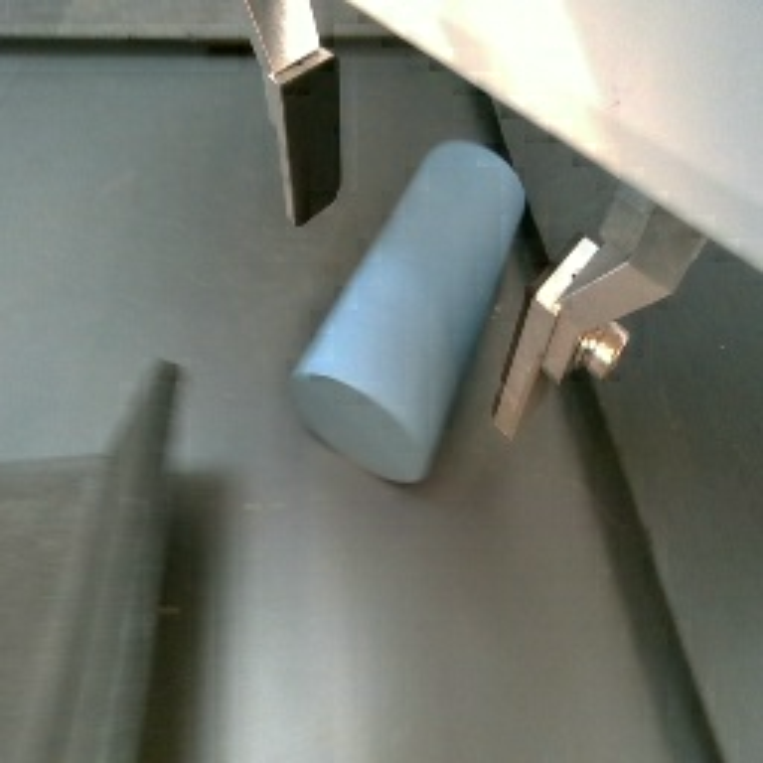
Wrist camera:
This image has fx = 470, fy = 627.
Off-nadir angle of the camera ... 39 deg
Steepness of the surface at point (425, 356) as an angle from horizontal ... 29 deg
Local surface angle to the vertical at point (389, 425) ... 1 deg
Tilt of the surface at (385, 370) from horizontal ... 6 deg
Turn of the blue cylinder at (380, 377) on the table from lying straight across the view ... 62 deg
